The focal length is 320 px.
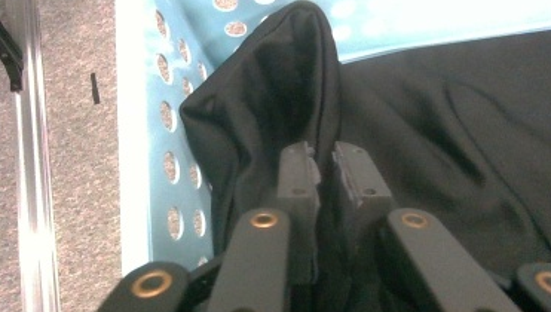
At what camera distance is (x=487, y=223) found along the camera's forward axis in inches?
5.13

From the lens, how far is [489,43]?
16.3 cm

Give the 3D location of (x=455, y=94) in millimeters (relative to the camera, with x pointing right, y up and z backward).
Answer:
(88, 30, -153)

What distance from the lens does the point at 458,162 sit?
0.145 m

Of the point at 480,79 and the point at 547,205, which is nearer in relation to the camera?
the point at 547,205

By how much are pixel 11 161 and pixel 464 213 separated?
3.214 ft

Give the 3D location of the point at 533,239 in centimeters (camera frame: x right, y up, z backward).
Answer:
(10.4, -3.4, -12.5)

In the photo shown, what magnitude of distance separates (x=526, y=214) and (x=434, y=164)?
0.044 m

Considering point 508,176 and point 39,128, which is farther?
point 39,128

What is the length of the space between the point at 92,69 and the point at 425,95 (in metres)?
0.896

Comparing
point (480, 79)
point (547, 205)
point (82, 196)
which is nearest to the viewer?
point (547, 205)

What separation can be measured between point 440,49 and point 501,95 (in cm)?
3.8

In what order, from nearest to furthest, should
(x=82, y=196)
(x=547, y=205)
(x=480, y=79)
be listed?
(x=547, y=205)
(x=480, y=79)
(x=82, y=196)

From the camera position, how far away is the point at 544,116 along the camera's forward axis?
149 mm

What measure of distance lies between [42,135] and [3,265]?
0.303 meters

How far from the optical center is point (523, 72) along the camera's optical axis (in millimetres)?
157

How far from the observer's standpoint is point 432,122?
150 mm

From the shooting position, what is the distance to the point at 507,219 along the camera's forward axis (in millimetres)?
133

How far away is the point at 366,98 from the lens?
15.4 cm

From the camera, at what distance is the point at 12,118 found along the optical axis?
2.702ft

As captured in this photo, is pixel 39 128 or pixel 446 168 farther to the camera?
pixel 39 128

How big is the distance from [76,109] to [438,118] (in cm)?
90.2

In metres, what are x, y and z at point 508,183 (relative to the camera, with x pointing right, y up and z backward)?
(0.106, -0.013, -0.141)
